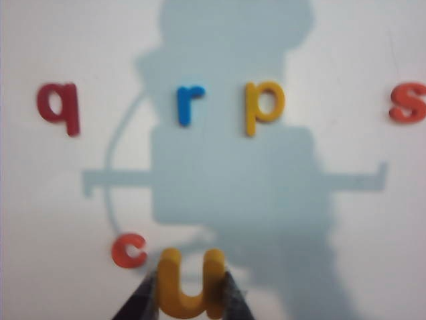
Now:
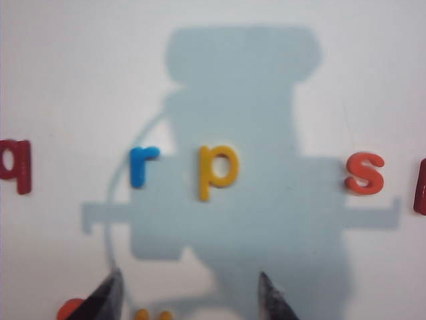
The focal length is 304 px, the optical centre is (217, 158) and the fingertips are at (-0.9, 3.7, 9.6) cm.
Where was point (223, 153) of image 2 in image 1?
[269, 88]
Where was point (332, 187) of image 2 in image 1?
[377, 117]
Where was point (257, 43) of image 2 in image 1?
out of view
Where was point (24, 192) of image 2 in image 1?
[73, 135]
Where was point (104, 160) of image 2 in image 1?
[152, 100]
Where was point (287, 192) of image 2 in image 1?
[332, 125]
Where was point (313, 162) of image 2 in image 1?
[358, 93]
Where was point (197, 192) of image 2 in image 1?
[244, 128]
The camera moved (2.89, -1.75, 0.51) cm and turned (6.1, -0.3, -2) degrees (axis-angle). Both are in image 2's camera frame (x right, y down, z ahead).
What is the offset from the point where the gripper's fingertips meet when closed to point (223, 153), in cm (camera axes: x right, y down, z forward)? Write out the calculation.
Same point in image 1: (269, 88)
Lens distortion: small
Without the rotation = (269, 88) rotated by (-6.1, 0.3, 2) degrees = (271, 123)
Disparity in x = 271 - 223 = 48 px
Pixels from centre = 271 - 217 = 54 px
Depth = (focal length * move right - pixels from centre * move ahead) / disparity = (304 * 2.89 - 54 * 0.51) / 48 = (878.56 - 27.54) / 48 = 851.02 / 48 = 17.7 cm
Right of the camera = (x - centre x) * depth / focal length = (223 - 217) * 17.7 / 304 = 0.3 cm
Down from the camera = (y - centre y) * depth / focal length = (153 - 158) * 17.7 / 304 = -0.3 cm
From the fingertips = (right, down, depth) - fingertips = (0.3, -0.3, 17.7) - (-0.9, 3.7, 9.6) = (1.2, -4.0, 8.1) cm
Between the fingers? no
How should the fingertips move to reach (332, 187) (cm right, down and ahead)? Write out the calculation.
Same point in image 1: (377, 117)
Lens distortion: small
Without the rotation = (377, 117) rotated by (-6.1, 0.3, 2) degrees = (379, 155)
Disparity in x = 379 - 332 = 47 px
Pixels from centre = 379 - 217 = 162 px
Depth = (focal length * move right - pixels from centre * move ahead) / disparity = (304 * 2.89 - 162 * 0.51) / 47 = (878.56 - 82.62) / 47 = 795.94 / 47 = 16.9 cm
Right of the camera = (x - centre x) * depth / focal length = (332 - 217) * 16.9 / 304 = 6.4 cm
Down from the camera = (y - centre y) * depth / focal length = (187 - 158) * 16.9 / 304 = 1.6 cm
From the fingertips = (right, down, depth) - fingertips = (6.4, 1.6, 16.9) - (-0.9, 3.7, 9.6) = (7.3, -2.1, 7.3) cm
Between the fingers? no
